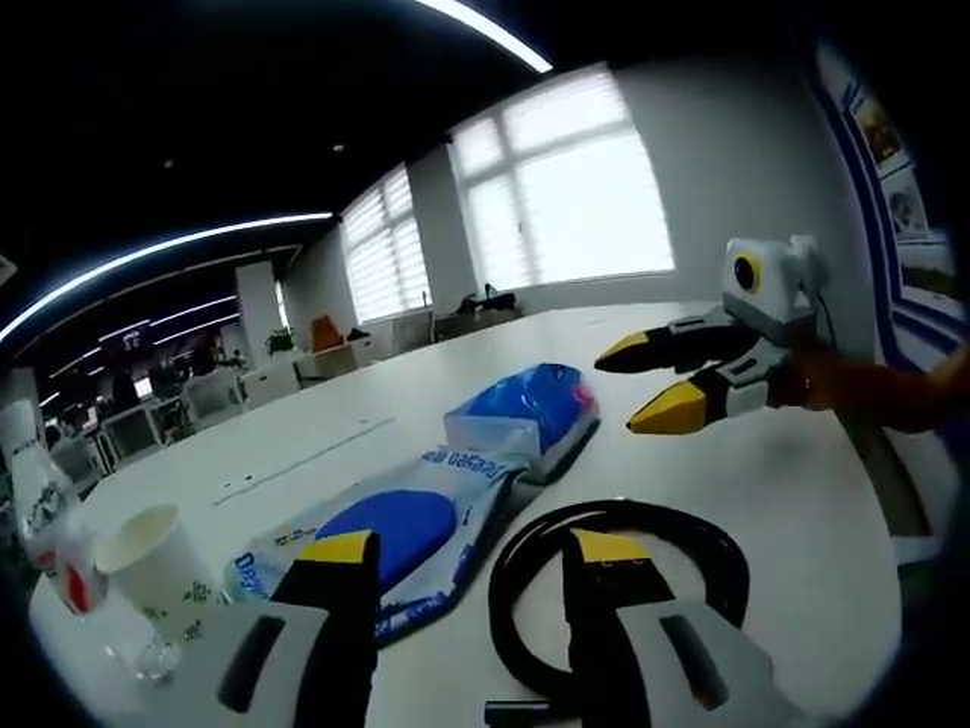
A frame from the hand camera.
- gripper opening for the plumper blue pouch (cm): 9
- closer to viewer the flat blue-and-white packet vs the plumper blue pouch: flat blue-and-white packet
